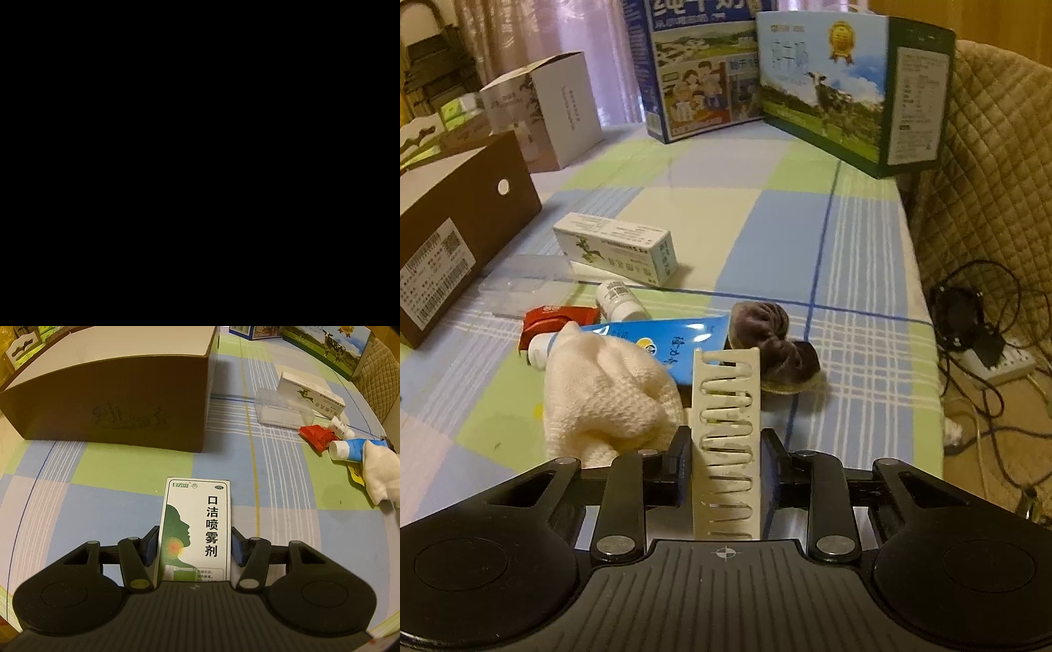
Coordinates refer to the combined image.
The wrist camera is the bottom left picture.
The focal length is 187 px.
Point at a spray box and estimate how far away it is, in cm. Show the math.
Location: (196, 529)
Opposite edges: (159, 532), (231, 533)
Size in the image = √((231 − 159)² + (533 − 532)²) = 72 px
Real size ≈ 5.3 cm
Distance = focal length × real size / size in the image = 187 × 5.3 / 72 = 13.8 cm
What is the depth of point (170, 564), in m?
0.120
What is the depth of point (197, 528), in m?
0.133
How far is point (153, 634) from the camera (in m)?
0.037
